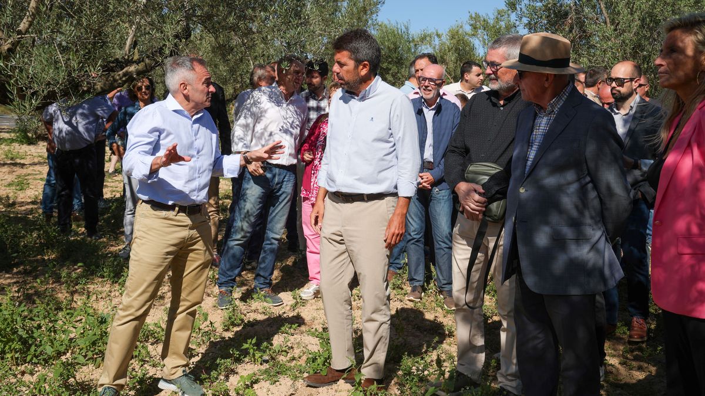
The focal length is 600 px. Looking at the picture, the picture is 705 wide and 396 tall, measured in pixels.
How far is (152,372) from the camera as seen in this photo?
15.8ft

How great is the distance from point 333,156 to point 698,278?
8.07 ft

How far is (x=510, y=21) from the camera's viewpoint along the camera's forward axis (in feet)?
71.8

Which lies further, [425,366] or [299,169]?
[299,169]

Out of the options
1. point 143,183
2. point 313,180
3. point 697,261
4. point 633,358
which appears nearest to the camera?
point 697,261

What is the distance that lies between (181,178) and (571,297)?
8.72 feet

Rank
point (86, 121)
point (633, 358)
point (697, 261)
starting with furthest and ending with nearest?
point (86, 121) → point (633, 358) → point (697, 261)

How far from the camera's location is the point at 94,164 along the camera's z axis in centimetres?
878

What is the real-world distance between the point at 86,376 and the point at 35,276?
300cm

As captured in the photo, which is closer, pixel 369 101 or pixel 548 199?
pixel 548 199

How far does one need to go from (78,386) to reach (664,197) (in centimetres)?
410

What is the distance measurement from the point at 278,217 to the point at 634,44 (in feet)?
24.8

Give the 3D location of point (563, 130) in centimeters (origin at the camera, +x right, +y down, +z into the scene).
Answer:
(116, -37, 329)

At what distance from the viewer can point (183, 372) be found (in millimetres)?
4445

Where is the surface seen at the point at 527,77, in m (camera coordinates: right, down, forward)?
(1.02, -0.70, 3.47)

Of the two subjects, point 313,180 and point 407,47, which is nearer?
point 313,180

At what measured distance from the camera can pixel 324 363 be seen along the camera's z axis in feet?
15.8

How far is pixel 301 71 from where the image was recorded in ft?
20.8

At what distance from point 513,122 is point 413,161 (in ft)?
2.51

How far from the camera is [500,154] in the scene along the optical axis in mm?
4246

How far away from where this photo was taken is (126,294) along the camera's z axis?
413 centimetres

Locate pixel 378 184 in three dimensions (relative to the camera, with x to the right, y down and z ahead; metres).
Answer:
(0.18, -0.10, 4.21)

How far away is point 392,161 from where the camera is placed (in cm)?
427
